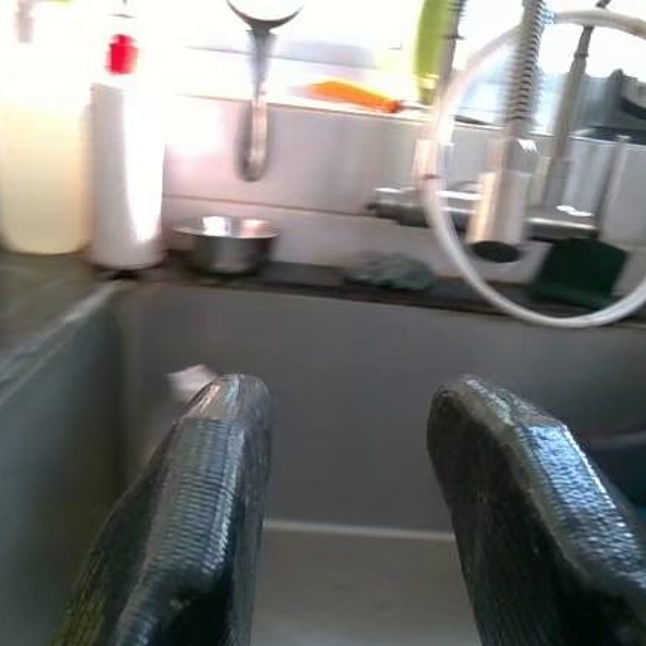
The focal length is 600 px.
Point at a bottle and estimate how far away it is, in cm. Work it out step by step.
Position in the image: (127, 142)
Opposite edges: (126, 33), (126, 269)
Apparent size = 269 - 33 = 236 px
Real size: about 16.1 cm
Depth = focal length * real size / apparent size = 600 * 16.1 / 236 = 40.9 cm
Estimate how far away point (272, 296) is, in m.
0.46
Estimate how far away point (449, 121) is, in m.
0.43
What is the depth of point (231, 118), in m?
0.48
